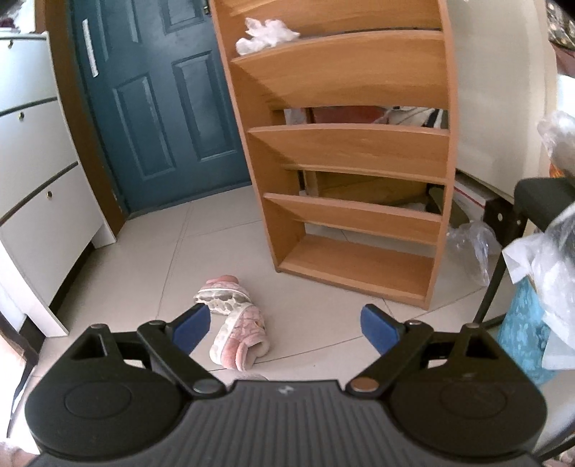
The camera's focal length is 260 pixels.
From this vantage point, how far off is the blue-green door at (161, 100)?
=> 102.2 cm
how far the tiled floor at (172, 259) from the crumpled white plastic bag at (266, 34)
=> 76.8 cm
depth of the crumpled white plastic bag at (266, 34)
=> 37.1 cm
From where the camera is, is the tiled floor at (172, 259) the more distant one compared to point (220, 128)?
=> nope
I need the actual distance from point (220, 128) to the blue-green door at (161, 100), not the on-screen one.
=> 32.6 cm
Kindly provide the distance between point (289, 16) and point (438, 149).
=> 36.5 cm
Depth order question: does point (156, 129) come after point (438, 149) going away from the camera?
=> yep
